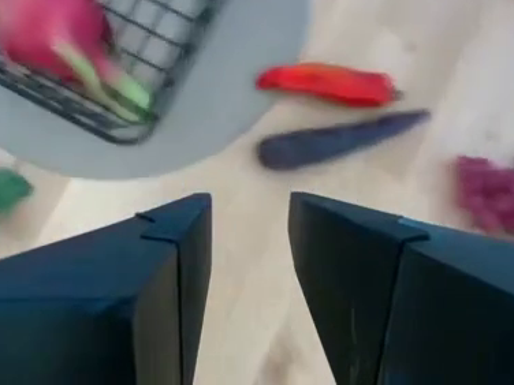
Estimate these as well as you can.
- How long is the red pepper at (350,86) in actual size, in centimeters? Answer in JSON.
- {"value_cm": 12.9}
- Based on this photo, what's the distance between the dark eggplant at (302,148) and the red pepper at (350,86), in centimeters? Answer in JSON.
- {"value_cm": 7.5}
- What's the camera depth reading for the red pepper at (350,86), in centimeters? Answer in JSON.
- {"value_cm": 40.8}
